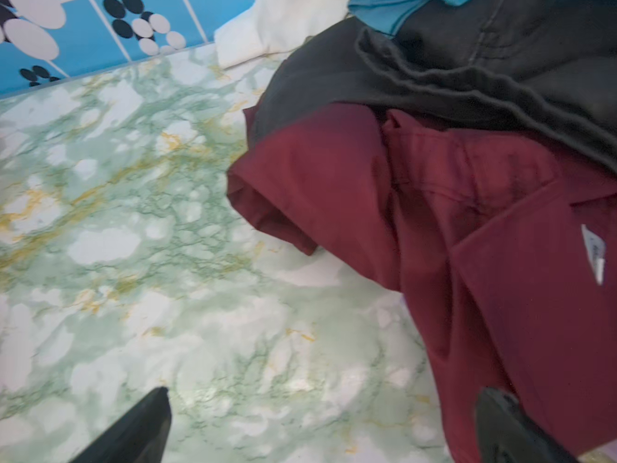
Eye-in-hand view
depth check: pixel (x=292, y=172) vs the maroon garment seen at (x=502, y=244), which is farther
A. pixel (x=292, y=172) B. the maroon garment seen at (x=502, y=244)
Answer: A
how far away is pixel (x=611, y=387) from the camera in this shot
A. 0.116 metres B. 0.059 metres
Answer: A
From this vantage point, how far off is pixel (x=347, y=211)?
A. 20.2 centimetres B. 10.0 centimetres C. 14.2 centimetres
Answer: C
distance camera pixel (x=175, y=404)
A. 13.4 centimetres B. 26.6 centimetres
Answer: B
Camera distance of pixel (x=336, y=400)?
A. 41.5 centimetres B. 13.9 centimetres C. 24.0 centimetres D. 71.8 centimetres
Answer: C
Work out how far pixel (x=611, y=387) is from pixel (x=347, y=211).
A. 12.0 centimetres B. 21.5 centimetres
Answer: A
